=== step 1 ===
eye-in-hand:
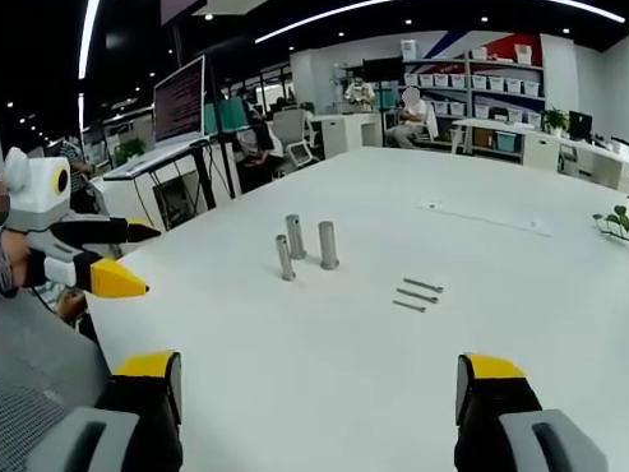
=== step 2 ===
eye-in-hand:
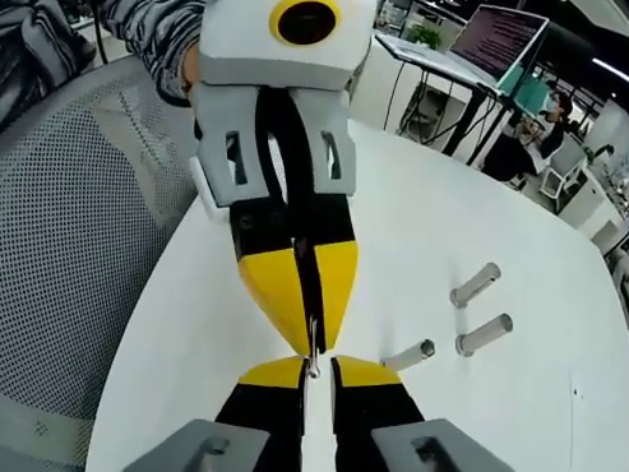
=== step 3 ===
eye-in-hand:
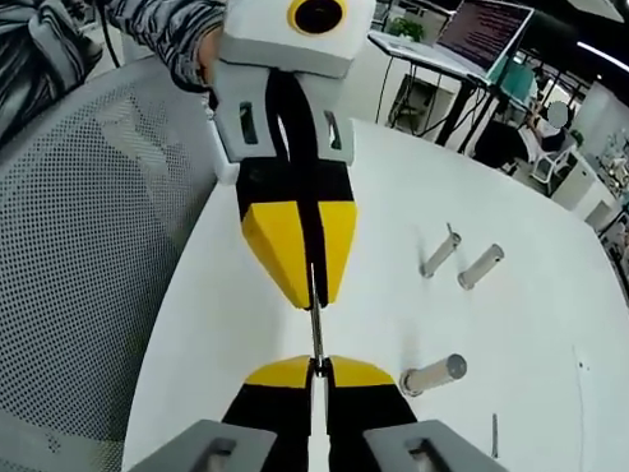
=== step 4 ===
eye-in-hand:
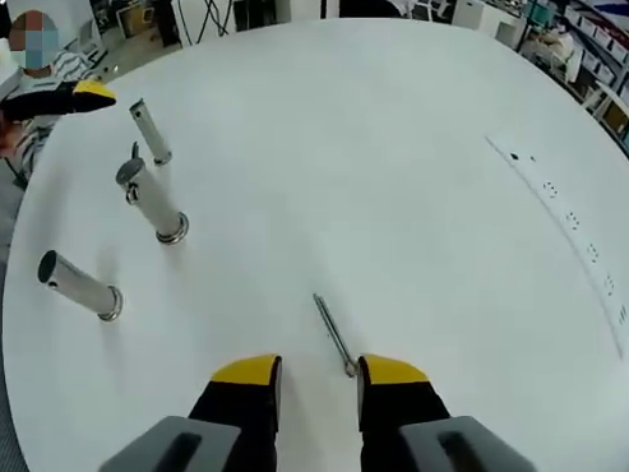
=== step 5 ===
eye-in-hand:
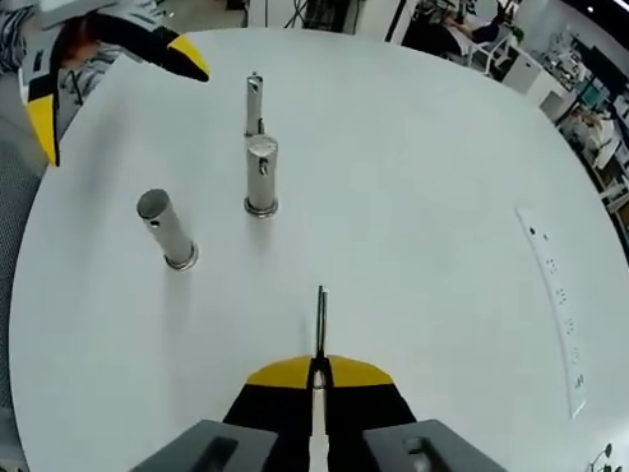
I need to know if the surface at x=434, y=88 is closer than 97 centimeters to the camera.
Yes.

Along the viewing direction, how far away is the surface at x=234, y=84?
Close to 28.7 centimeters.

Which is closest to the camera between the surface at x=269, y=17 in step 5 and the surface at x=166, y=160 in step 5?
The surface at x=166, y=160 in step 5 is closer.

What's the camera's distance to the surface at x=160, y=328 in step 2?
Estimated at 18.5 centimeters.

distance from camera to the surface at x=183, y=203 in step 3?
About 27.1 centimeters.

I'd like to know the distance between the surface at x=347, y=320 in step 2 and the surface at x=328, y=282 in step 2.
I get 13.6 centimeters.

